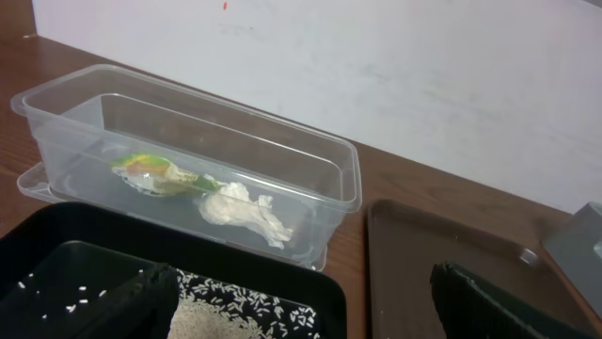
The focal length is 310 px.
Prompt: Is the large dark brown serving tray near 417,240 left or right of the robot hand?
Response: Right.

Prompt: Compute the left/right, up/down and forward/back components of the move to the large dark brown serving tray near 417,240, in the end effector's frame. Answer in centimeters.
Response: 15.8 centimetres to the right, 20.3 centimetres down and 26.7 centimetres forward.

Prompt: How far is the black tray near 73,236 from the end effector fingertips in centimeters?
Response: Around 26.9 centimetres.

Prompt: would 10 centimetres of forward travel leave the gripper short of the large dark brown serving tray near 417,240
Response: Yes.

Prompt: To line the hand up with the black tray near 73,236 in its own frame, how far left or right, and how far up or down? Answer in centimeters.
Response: 20.4 centimetres to the left and 10.0 centimetres down.

